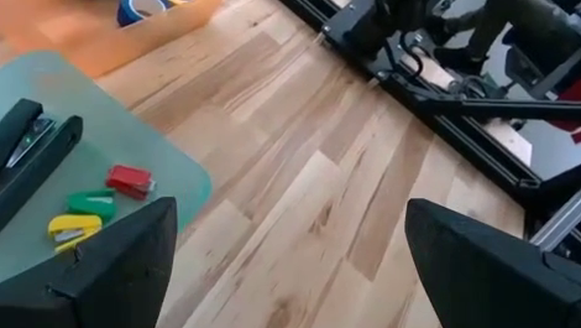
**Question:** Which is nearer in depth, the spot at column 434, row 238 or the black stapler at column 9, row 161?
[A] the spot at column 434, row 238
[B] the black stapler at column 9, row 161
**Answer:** [A] the spot at column 434, row 238

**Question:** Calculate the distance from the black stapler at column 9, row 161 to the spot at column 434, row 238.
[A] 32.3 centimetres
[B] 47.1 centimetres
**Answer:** [A] 32.3 centimetres

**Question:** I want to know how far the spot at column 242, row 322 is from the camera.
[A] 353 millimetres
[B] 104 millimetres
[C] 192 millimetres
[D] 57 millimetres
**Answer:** [A] 353 millimetres

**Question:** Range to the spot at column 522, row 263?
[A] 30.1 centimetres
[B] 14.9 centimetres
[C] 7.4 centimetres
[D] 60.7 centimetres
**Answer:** [C] 7.4 centimetres

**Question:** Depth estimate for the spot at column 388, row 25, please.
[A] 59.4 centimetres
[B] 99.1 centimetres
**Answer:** [A] 59.4 centimetres

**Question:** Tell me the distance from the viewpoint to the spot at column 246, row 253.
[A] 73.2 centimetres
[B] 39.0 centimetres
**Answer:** [B] 39.0 centimetres

